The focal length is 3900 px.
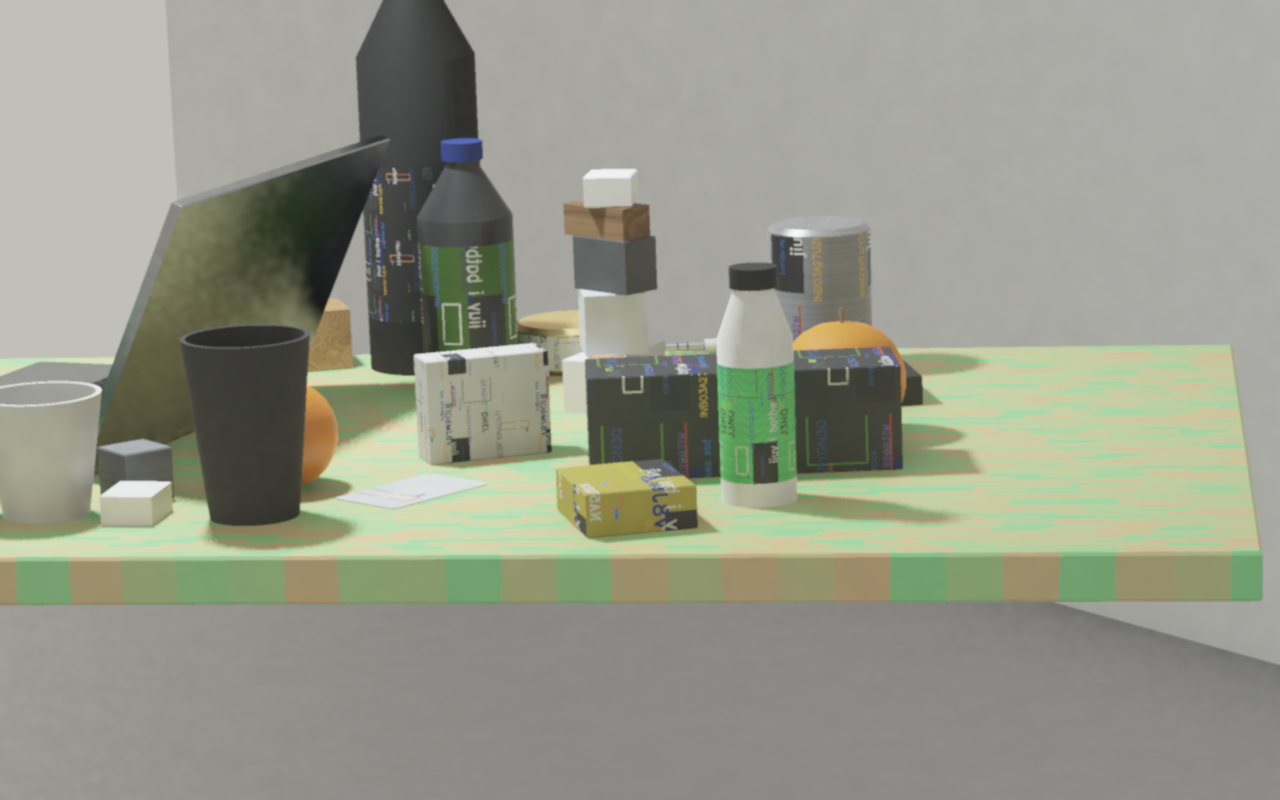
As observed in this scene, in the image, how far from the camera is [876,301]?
590.1 cm

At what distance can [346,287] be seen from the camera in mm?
7193

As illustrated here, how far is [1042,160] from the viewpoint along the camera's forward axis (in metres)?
5.54

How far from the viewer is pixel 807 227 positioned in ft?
9.18

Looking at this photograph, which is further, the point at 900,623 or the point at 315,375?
the point at 900,623

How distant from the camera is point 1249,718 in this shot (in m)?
5.04

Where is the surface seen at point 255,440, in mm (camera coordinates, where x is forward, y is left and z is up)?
(2402, 237, -25)

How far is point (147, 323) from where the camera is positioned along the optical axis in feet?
8.32

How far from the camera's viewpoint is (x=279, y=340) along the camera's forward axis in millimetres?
2455

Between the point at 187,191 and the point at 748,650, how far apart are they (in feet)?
8.33

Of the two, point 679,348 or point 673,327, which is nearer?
point 679,348

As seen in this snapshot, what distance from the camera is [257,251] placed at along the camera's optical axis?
2.65m

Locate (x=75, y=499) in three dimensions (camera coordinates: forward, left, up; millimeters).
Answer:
(2449, 354, -62)

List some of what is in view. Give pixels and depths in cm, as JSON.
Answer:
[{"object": "bottle", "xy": [466, 257], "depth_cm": 278.9}]

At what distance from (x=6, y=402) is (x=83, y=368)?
40.9cm

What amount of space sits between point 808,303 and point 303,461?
46.5 centimetres

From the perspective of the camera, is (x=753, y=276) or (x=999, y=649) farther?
(x=999, y=649)

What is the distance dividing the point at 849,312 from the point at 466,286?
27.5 centimetres
